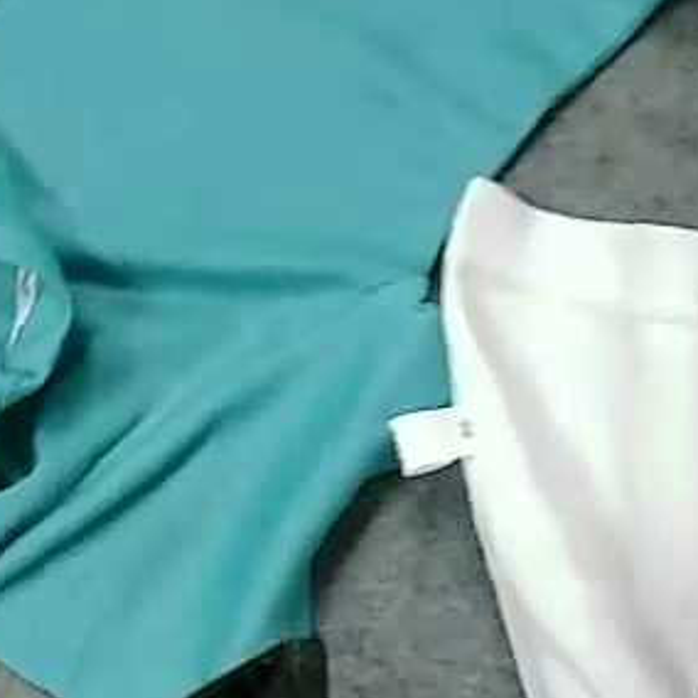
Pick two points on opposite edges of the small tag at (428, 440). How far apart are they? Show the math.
Physical size ≈ 1.8 cm
Endpoints: (397, 449), (471, 428)
Size in pixels = √((471 − 397)² + (449 − 428)²) = 77 px
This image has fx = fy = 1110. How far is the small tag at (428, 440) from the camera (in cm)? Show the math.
Distance = focal length × physical size ÷ size in pixels = 1110 × 1.8 ÷ 77 = 25.9 cm
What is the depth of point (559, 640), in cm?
25.6
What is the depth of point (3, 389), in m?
0.264
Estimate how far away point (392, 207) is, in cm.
26.2
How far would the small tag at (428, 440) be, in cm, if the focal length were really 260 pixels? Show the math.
Distance = focal length × physical size ÷ size in pixels = 260 × 1.8 ÷ 77 = 6.1 cm
